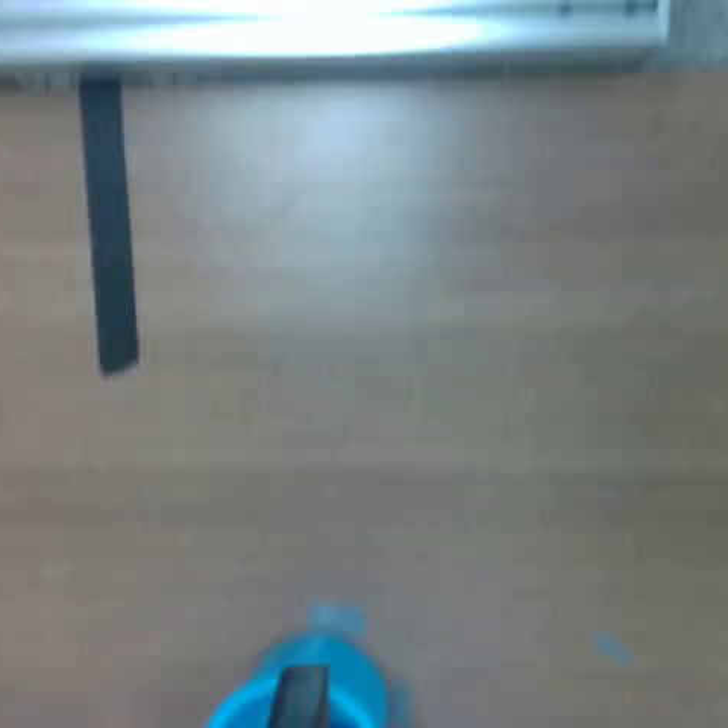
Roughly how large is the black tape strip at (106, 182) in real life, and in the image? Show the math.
Actual size ≈ 16.2 cm
Edge pixels: (99, 78), (120, 370)
Apparent size = sqrt((120 - 99)^2 + (370 - 78)^2) = 293 px
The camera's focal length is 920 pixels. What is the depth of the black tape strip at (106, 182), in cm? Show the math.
Distance from the camera = focal length * actual size / apparent size = 920 * 16.2 / 293 = 50.9 cm
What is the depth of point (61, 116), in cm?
51.8
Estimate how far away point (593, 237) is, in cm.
50.2
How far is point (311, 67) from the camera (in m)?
0.501
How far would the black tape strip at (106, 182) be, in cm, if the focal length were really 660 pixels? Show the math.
Distance from the camera = focal length * actual size / apparent size = 660 * 16.2 / 293 = 36.5 cm
